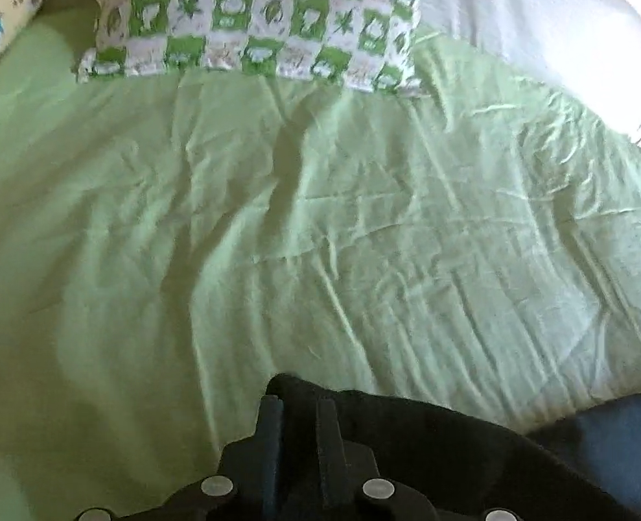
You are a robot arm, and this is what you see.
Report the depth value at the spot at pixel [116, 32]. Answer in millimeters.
272 mm.
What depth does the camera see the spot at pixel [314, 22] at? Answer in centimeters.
That's 32.3 cm.
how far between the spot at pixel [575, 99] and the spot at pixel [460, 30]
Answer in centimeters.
31.9 cm or so.
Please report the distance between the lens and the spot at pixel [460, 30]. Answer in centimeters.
Depth: 47.3 cm.
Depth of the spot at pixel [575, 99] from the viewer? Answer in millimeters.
Somewhere near 605 mm.
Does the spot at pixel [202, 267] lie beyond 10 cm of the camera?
yes
